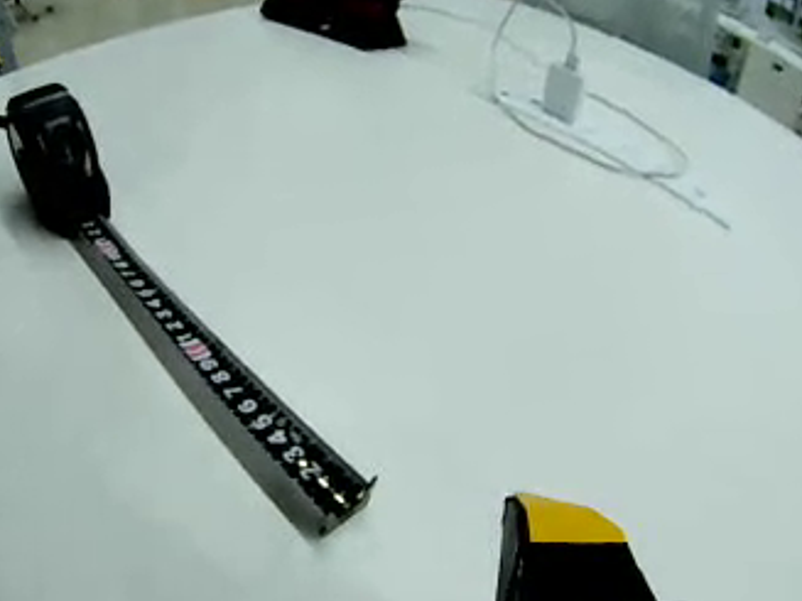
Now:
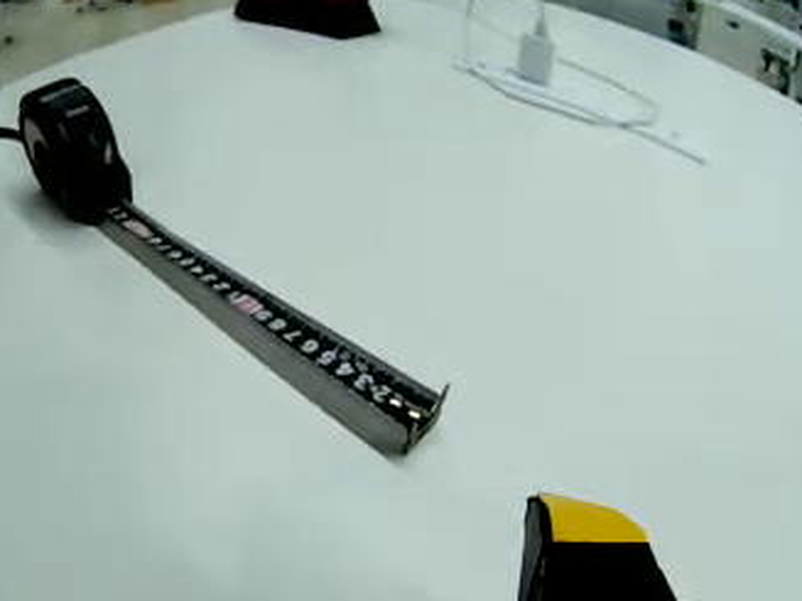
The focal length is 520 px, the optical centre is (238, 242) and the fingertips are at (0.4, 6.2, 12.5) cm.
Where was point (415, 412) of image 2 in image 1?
[341, 495]
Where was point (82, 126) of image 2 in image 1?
[60, 138]
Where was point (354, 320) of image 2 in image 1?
[310, 376]
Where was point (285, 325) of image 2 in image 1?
[229, 378]
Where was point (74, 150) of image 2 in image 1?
[52, 162]
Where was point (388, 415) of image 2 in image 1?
[310, 496]
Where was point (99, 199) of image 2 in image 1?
[75, 212]
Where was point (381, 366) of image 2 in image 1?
[315, 440]
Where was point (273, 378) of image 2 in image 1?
[209, 434]
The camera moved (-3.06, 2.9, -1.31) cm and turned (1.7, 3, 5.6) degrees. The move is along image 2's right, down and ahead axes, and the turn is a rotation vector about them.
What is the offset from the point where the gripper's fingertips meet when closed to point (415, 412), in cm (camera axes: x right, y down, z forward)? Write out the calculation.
Same point in image 1: (341, 495)
Lens distortion: too large to triangulate
Depth by eye ≈ 18.1 cm
Right of the camera ≈ 6.7 cm
Down from the camera ≈ 6.4 cm
From the fingertips = (right, down, depth) - fingertips = (6.7, 6.4, 18.1) - (0.4, 6.2, 12.5) = (6.3, 0.2, 5.6) cm
Would closing now pinch that exact spot? no
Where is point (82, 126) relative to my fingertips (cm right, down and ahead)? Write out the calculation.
Same point in image 1: (60, 138)
Lens distortion: small
Corrected for the turn = (60, 138) rotated by (-1.7, -3, -5.6) degrees = (21, 171)
Disparity in x = 21 - 82 = -61 px
Pixels from centre = 21 - 238 = -217 px
Depth = (focal length · move right - pixels from centre · move ahead) / disparity = (520 · (-3.06) - (-217) · (-1.31)) / (-61) = (-1591.2 - 284.27) / (-61) = -1875.47 / (-61) = 30.7 cm
Right of the camera ≈ -9.7 cm
Down from the camera ≈ -7.2 cm
From the fingertips = (right, down, depth) - fingertips = (-9.7, -7.2, 30.7) - (0.4, 6.2, 12.5) = (-10.1, -13.4, 18.2) cm
Would closing now pinch that exact spot? no
